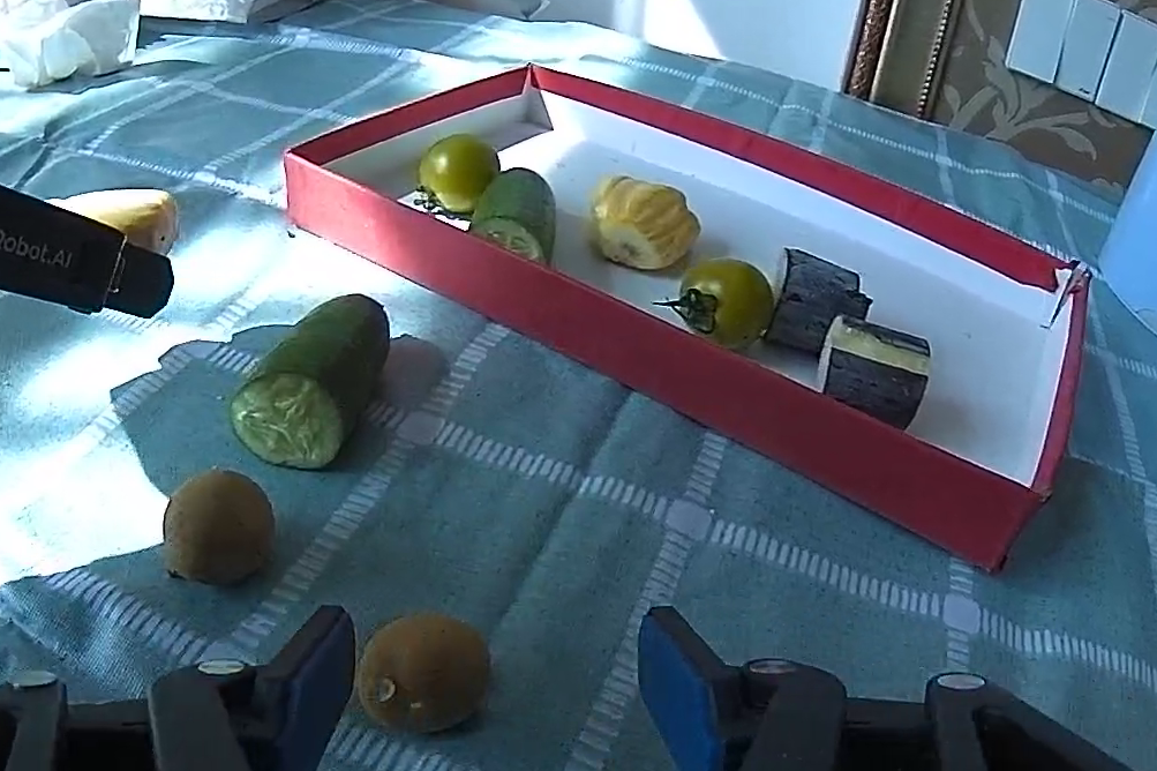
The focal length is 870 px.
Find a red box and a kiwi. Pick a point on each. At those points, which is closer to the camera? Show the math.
Red box: at (736, 419), depth: about 27.2 cm
Kiwi: at (425, 673), depth: about 18.1 cm
Compare the depths: 18.1 < 27.2
Closer to the camera: kiwi
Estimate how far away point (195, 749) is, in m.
0.075
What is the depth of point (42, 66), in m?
0.485
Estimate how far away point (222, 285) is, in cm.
32.7
